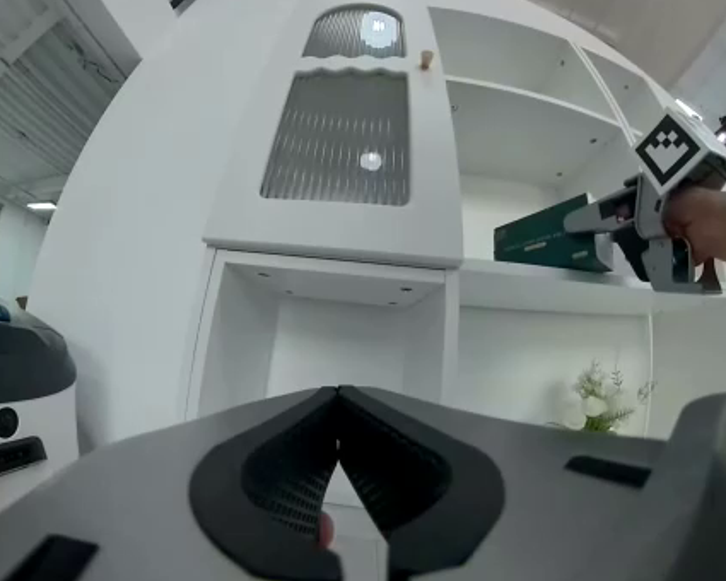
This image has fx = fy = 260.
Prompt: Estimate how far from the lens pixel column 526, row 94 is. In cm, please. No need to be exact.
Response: 33 centimeters

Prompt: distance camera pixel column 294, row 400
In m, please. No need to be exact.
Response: 0.10 meters

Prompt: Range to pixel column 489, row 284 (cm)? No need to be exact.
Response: 32 centimeters

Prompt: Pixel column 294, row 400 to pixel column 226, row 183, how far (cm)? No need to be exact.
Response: 28 centimeters

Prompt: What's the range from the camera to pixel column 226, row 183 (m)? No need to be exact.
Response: 0.27 meters

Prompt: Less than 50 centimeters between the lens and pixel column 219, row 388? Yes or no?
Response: Yes

